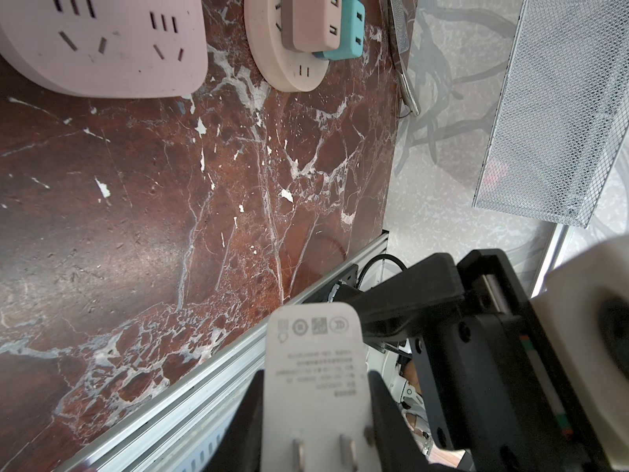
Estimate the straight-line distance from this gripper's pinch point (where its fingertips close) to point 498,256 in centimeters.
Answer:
9.1

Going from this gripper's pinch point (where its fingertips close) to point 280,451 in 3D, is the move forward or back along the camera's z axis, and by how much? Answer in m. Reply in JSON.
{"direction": "back", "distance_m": 0.022}

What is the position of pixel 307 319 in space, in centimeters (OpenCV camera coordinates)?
(-0.2, 2.6, 8.9)

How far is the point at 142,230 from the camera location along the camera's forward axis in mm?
206

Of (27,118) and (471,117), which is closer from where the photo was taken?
(27,118)

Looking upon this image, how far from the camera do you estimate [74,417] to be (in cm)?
19.8

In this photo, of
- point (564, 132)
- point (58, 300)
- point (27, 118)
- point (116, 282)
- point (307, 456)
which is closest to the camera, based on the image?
point (307, 456)

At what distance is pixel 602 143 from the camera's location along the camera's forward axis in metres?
0.436

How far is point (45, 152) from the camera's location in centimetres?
15.4

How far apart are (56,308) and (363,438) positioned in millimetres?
204

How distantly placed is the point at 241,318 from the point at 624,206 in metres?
0.706

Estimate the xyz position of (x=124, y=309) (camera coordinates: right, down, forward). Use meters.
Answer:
(-0.144, 0.052, 0.208)

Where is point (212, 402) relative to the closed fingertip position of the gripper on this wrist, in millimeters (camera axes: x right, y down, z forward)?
(-120, 129, 217)

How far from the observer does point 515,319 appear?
0.100 m

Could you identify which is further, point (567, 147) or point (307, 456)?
point (567, 147)

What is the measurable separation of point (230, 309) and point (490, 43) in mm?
684

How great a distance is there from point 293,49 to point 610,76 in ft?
1.854

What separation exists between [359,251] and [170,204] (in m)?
0.442

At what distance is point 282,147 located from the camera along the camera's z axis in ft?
1.014

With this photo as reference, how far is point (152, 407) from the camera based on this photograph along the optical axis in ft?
0.817

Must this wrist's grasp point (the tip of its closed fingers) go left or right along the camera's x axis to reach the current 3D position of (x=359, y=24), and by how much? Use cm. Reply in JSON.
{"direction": "right", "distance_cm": 4.0}

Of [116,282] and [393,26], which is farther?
[393,26]

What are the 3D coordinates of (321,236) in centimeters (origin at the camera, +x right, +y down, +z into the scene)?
(1.2, 0.1, 43.6)

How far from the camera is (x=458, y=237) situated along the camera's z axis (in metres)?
0.652

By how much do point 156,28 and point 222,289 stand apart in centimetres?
20.9

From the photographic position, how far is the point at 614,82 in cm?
42.7

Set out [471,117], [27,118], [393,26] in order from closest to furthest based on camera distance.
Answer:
[27,118]
[393,26]
[471,117]
